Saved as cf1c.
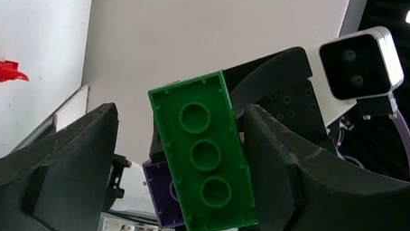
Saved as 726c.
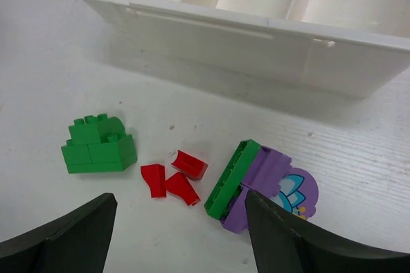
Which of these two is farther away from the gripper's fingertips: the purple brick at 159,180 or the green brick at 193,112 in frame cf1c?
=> the purple brick
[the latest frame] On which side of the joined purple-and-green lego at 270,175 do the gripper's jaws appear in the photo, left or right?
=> left
